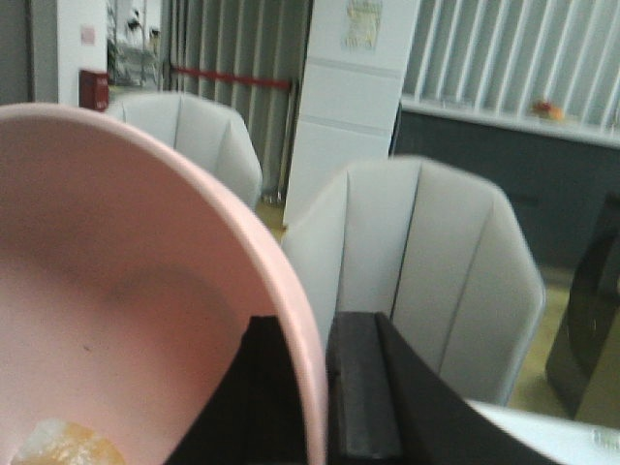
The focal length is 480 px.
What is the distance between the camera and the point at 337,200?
0.934 meters

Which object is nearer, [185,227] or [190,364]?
[185,227]

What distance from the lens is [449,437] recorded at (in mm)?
68

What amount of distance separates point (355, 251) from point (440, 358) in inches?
10.36

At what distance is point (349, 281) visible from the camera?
95.4 centimetres

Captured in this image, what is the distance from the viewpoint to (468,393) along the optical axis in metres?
0.883

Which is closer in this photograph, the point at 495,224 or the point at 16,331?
the point at 16,331

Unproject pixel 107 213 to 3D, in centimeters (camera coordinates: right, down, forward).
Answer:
(-5.7, -0.2, 13.7)

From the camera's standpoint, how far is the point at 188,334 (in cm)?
15.1

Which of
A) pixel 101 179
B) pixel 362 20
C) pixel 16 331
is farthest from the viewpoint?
pixel 362 20

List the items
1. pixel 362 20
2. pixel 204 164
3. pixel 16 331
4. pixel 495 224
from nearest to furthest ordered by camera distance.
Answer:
pixel 16 331 < pixel 495 224 < pixel 204 164 < pixel 362 20

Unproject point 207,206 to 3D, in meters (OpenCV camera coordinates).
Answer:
(-0.025, -0.004, 0.120)

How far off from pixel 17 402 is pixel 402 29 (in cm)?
275.8

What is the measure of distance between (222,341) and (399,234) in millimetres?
843

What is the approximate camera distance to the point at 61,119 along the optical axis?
0.104 m

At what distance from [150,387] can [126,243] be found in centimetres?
4.9

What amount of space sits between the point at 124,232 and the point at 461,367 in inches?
34.37

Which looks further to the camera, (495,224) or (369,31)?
(369,31)

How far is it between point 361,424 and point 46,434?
119mm

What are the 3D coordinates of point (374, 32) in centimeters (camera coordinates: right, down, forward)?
(36.8, -103.7, 263.4)

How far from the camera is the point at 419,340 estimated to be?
3.102 feet

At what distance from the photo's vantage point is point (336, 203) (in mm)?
932

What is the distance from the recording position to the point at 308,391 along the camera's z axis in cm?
8.4
